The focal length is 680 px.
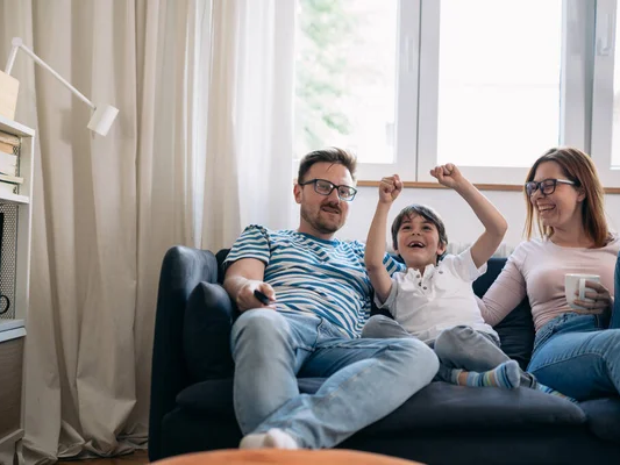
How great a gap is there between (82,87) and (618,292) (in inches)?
78.9

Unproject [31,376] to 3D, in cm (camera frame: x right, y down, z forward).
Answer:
(-100, 52, 246)

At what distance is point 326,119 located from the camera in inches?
116

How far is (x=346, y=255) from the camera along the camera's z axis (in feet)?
7.54

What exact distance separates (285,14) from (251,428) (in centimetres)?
175

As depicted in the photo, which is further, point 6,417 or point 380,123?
point 380,123

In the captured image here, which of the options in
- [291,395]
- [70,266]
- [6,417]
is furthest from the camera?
[70,266]

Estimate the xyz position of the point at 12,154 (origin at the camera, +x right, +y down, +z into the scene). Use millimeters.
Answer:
(-947, -250, 2172)

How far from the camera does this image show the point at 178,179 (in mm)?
2573

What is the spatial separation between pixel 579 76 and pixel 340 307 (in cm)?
153

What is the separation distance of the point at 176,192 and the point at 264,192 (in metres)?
0.34

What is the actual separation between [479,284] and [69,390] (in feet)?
5.10

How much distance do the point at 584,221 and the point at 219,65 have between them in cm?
142

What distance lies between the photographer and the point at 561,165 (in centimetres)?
218

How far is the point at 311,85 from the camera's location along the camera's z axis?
9.59 ft

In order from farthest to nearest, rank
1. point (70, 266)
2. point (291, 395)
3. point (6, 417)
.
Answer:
point (70, 266) > point (6, 417) > point (291, 395)

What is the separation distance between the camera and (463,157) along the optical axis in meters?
2.91

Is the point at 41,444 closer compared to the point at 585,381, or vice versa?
the point at 585,381

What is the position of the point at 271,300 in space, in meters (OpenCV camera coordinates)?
(-0.10, 0.18, 1.78)

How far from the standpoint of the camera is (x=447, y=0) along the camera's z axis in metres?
2.91

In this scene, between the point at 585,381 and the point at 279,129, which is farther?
the point at 279,129

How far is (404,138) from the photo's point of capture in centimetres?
288

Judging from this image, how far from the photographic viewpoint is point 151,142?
2549 mm
